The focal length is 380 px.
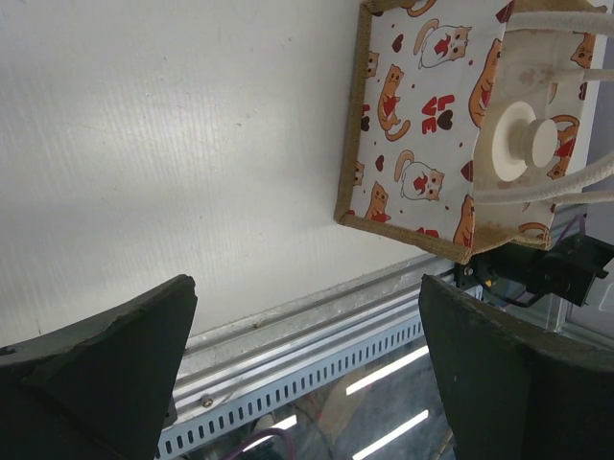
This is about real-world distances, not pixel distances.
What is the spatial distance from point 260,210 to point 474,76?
0.204 m

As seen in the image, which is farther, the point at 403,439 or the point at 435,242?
the point at 403,439

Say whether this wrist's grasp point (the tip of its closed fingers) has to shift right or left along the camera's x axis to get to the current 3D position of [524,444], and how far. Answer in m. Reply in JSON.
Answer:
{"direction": "right", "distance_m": 0.043}

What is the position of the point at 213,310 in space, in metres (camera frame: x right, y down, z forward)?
(-0.087, 0.071, 0.350)

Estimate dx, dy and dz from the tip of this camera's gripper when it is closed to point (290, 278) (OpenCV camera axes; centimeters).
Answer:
(-1.8, 2.8, 23.9)

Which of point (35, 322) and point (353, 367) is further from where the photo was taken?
point (353, 367)

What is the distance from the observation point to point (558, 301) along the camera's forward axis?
76.1cm

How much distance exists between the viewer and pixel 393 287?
48.1cm

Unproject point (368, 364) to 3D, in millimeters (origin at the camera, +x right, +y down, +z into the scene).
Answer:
(81, 172, 493)

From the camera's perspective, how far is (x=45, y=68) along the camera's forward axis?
24.2cm

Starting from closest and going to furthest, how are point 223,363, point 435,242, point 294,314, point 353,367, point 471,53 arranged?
point 471,53 < point 435,242 < point 223,363 < point 294,314 < point 353,367

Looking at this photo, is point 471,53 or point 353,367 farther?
point 353,367

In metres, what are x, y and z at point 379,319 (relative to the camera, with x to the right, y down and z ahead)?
(0.093, 0.110, 0.483)

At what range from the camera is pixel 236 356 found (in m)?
0.377

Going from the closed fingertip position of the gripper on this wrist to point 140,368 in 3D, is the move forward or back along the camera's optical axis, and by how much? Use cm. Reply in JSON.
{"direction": "back", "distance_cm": 4.7}

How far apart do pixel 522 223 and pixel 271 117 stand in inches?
10.18

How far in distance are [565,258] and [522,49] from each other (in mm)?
269

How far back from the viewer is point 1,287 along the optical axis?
0.258 m

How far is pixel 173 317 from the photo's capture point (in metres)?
0.126

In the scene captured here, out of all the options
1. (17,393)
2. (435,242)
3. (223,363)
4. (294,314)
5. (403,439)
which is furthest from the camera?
(403,439)

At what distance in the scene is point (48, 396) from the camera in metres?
0.068

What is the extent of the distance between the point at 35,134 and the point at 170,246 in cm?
12.1

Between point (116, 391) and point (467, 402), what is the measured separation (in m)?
0.091

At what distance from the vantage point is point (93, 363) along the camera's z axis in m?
0.081

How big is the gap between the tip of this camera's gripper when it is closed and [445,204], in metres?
0.175

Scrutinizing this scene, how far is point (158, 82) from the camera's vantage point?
0.279 metres

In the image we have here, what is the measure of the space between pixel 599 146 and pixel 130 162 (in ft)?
2.622
